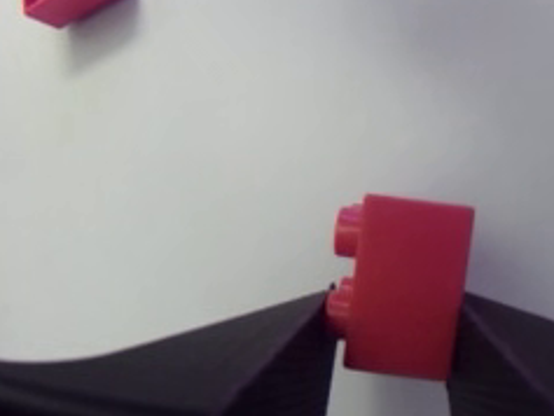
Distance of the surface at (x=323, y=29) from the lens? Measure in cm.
approx. 13.9 cm

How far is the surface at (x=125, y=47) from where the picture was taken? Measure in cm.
approx. 16.0 cm

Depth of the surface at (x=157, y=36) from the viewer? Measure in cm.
approx. 15.6 cm

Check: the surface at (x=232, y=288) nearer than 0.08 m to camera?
no

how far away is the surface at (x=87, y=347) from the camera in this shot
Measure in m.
approx. 0.167 m

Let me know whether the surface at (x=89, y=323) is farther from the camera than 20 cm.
no

